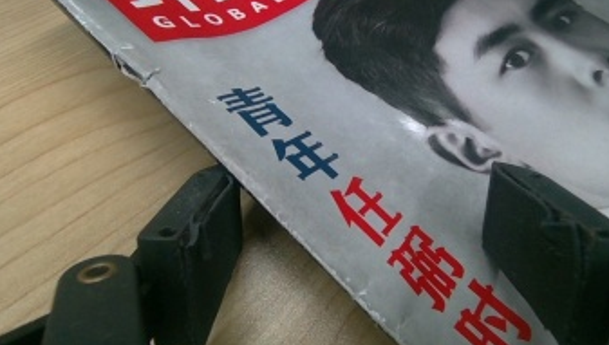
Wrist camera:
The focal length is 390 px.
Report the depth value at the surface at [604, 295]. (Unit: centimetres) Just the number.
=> 6.1
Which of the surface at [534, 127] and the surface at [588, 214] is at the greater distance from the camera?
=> surface at [534, 127]
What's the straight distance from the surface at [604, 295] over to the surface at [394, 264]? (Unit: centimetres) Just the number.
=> 3.8
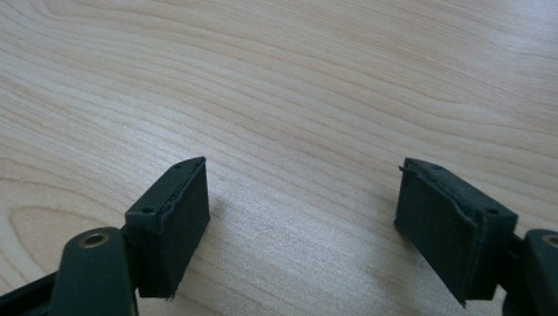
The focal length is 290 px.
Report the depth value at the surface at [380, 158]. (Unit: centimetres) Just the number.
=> 11.5
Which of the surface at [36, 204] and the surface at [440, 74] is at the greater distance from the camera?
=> surface at [440, 74]
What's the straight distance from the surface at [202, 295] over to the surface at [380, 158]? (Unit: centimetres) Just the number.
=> 8.3
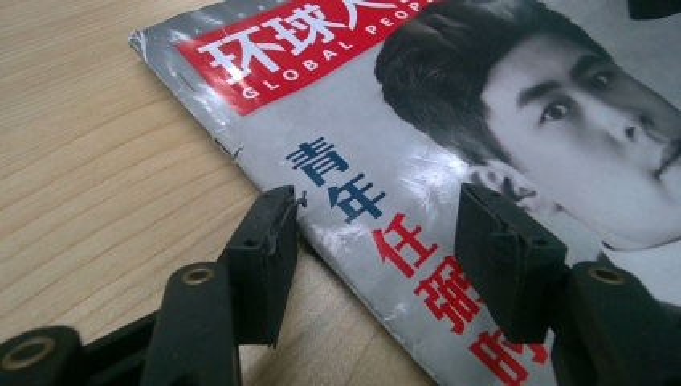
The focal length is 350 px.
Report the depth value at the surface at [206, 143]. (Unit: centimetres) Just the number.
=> 12.8
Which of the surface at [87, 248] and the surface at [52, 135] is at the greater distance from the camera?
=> surface at [52, 135]
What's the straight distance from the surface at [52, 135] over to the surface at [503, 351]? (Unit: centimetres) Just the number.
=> 16.6
